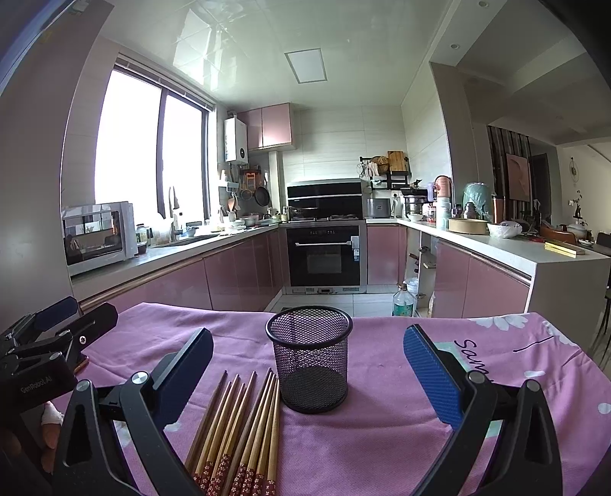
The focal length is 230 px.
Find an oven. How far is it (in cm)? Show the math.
Position in the image: (327, 253)
Edge pixels: (288, 257), (366, 256)
Size in the image = √((366 - 288)² + (257 - 256)²) = 78 px
Actual size ≈ 82.5 cm
Distance = focal length × actual size / size in the image = 230 × 82.5 / 78 = 243.3 cm
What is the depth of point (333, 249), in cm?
242.6
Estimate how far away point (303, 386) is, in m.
0.213
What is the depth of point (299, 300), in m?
2.442
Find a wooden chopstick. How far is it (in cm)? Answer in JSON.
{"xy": [240, 446], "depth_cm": 16.8}
